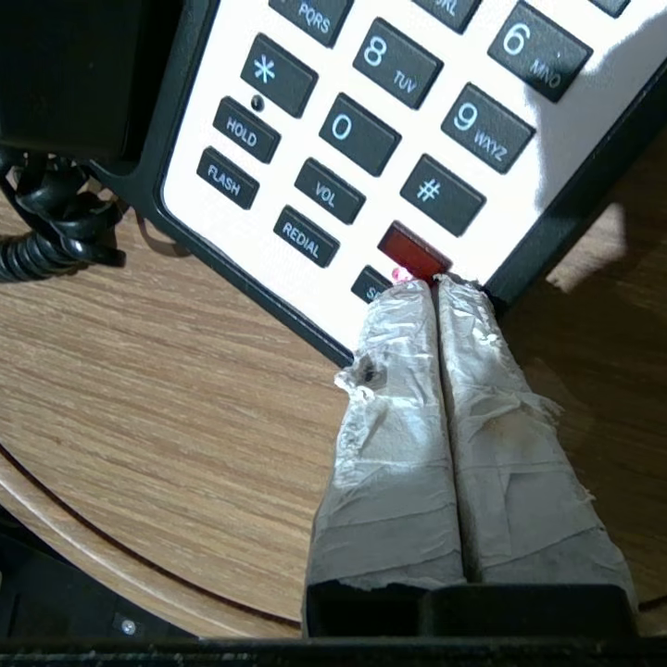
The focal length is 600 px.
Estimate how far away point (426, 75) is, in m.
0.10
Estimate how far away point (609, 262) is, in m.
0.14
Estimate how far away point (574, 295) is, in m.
0.14
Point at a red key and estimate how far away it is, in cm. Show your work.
Pixel: (414, 252)
Opposite edges: (386, 233), (439, 274)
Span in pixels = √((439 - 386)² + (274 - 233)²) = 67 px
True span ≈ 1.3 cm
Depth = focal length × true span / span in pixels = 600 × 1.3 / 67 = 11.6 cm
